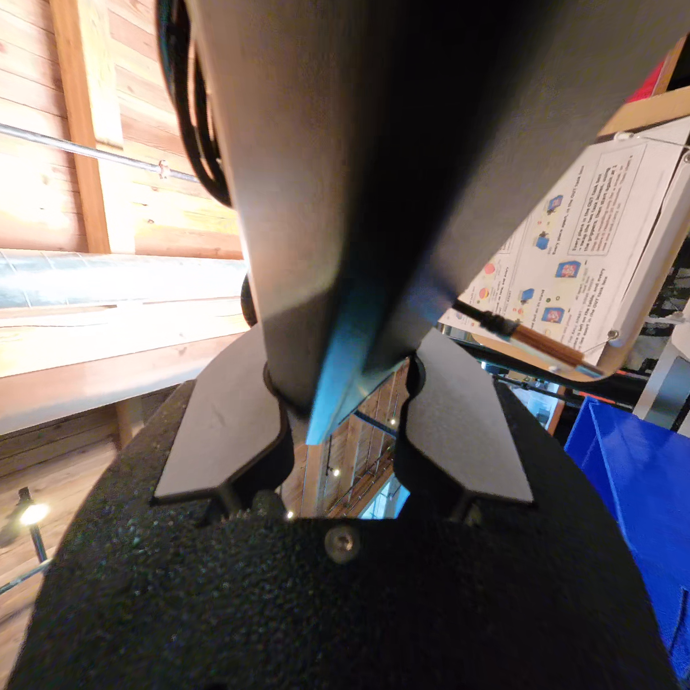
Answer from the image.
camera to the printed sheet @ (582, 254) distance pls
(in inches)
Maybe 15.2in.
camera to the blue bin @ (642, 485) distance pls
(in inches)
Maybe 8.9in.
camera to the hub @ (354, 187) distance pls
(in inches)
Maybe 1.3in.
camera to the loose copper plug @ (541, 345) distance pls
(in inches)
Maybe 3.3in.
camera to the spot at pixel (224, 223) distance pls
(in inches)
Maybe 104.8in.
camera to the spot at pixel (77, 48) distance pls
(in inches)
Maybe 57.9in.
